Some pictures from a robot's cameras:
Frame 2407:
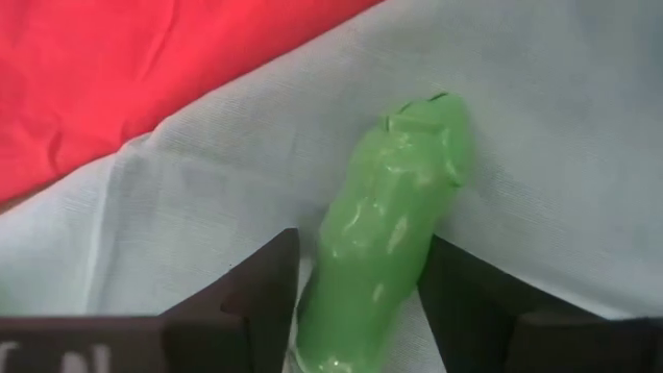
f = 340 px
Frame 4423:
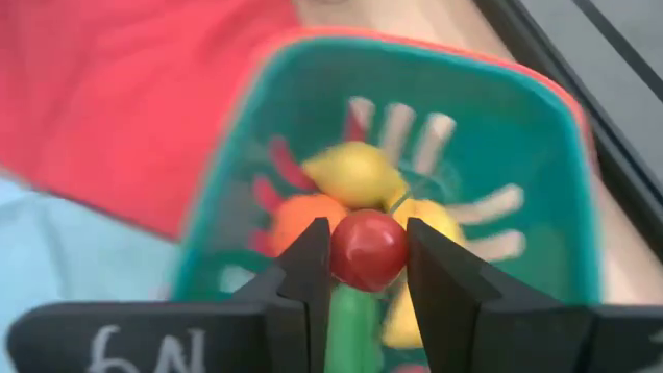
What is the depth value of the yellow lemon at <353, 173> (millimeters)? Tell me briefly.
Estimated at 210 mm.
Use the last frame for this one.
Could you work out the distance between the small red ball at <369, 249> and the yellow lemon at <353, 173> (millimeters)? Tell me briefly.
120 mm
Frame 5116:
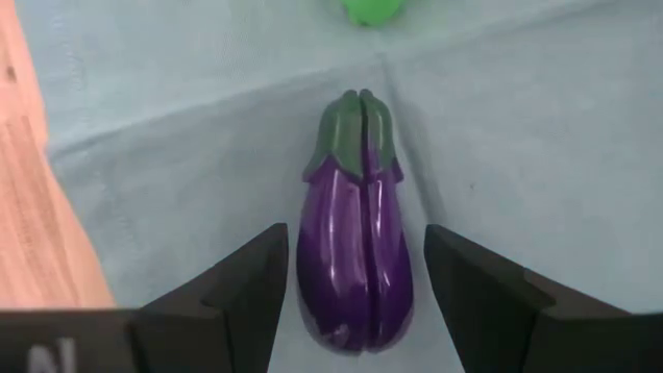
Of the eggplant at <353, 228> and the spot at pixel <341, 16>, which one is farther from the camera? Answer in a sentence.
My answer is the spot at pixel <341, 16>.
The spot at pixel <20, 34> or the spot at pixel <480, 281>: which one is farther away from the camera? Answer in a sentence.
I think the spot at pixel <20, 34>.
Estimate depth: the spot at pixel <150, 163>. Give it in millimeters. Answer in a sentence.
It's roughly 117 mm from the lens.
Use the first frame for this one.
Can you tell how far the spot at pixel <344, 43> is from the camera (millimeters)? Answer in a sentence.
That's 108 mm.
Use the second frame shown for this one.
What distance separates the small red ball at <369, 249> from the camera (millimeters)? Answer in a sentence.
The depth is 93 mm.
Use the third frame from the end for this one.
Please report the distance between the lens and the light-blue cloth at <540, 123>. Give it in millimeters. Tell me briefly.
About 105 mm from the camera.
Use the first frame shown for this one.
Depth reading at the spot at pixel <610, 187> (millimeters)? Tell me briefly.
Maybe 104 mm.
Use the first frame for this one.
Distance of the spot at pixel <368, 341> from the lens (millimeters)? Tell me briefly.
Maybe 91 mm.
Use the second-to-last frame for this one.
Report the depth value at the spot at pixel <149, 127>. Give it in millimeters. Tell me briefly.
Around 257 mm.
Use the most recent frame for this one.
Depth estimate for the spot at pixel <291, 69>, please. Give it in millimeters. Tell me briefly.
117 mm, roughly.
